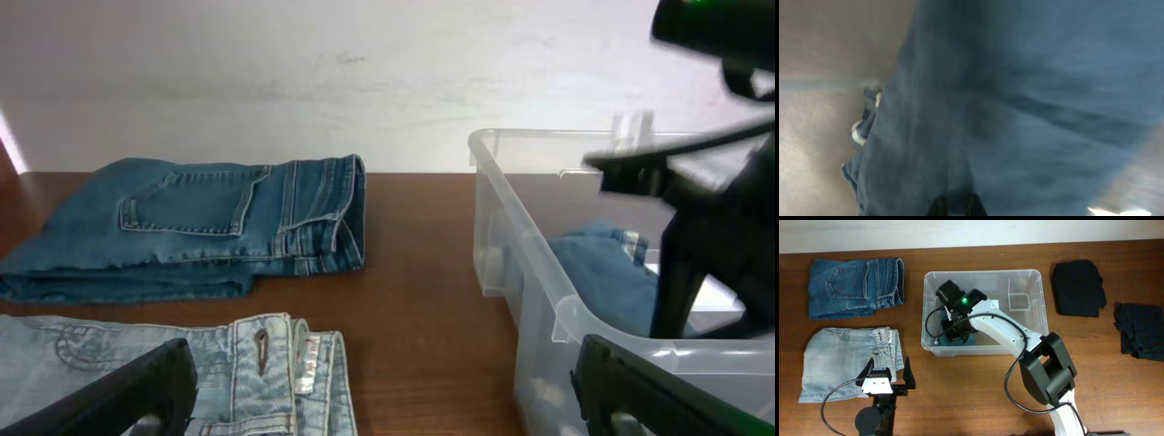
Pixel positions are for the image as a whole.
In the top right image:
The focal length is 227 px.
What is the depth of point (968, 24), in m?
0.122
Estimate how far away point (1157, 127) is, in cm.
12.0
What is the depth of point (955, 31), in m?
0.124
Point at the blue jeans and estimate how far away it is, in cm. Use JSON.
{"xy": [1040, 104], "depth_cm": 12.4}
